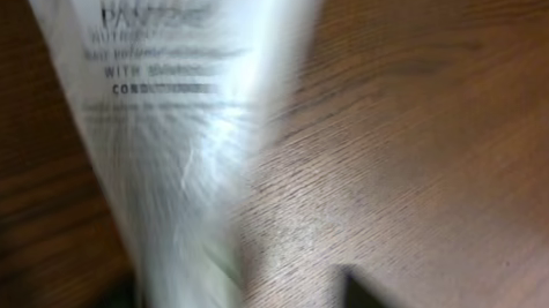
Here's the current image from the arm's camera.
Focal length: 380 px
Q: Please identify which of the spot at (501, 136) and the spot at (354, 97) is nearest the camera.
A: The spot at (354, 97) is in front.
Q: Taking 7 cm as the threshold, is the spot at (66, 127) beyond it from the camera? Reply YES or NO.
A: YES
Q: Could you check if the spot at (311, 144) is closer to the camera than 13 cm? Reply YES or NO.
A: NO
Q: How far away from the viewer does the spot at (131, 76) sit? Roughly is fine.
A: Roughly 14 cm.
